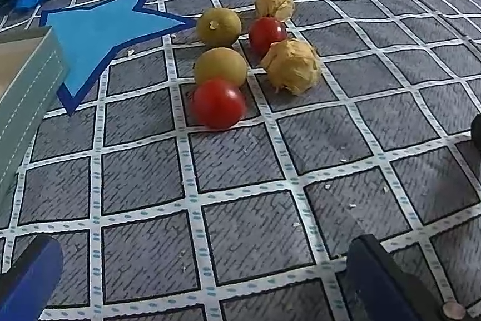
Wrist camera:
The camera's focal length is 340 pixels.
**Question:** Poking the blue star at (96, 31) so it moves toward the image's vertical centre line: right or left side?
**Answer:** left

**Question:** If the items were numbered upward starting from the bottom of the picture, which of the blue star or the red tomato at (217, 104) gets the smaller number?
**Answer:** the red tomato

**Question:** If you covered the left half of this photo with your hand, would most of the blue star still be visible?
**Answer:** no

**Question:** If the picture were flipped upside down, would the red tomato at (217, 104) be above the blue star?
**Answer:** yes

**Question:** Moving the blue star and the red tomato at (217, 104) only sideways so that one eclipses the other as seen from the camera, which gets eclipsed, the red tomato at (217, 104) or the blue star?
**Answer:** the blue star

